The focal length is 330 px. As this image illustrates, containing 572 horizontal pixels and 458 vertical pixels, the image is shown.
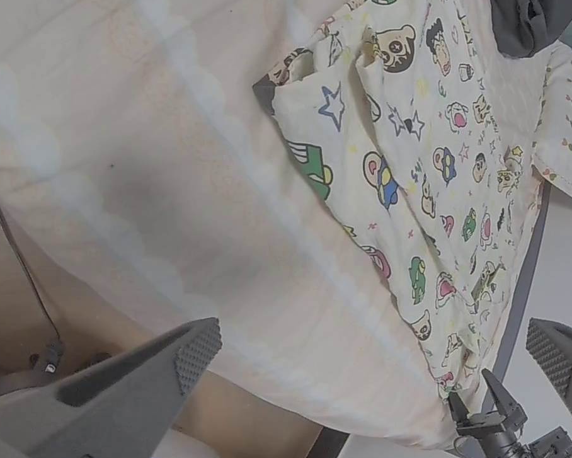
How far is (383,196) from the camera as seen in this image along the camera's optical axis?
0.235m

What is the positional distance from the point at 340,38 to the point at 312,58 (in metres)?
0.030

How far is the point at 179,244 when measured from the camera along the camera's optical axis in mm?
169

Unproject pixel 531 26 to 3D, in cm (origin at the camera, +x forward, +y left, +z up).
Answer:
(34.7, -37.4, 31.1)

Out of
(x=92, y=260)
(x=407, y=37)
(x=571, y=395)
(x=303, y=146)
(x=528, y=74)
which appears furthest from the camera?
(x=528, y=74)

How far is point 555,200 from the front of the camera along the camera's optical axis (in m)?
0.831

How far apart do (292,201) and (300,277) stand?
0.052 m

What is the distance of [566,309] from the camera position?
0.660m

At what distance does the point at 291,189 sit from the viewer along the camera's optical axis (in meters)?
0.202

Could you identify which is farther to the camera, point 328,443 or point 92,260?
point 328,443

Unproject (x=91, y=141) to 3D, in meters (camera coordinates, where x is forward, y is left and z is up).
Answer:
(0.133, 0.085, 0.034)

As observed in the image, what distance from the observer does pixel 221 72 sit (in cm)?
15.7

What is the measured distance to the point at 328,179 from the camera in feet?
0.646

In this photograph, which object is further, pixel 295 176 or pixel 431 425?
pixel 431 425

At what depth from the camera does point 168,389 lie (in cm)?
8.2

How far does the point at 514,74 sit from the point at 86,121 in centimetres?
69.9

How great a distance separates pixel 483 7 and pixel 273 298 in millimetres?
515

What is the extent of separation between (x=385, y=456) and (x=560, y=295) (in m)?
0.634

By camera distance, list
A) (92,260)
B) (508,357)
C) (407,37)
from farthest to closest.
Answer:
(508,357) > (407,37) > (92,260)

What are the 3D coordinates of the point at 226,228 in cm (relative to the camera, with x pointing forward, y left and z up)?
(18.1, 3.2, 0.0)

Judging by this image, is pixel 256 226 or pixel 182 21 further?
pixel 256 226

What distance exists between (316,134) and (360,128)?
4.7 centimetres

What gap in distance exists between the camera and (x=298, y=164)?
0.200 meters
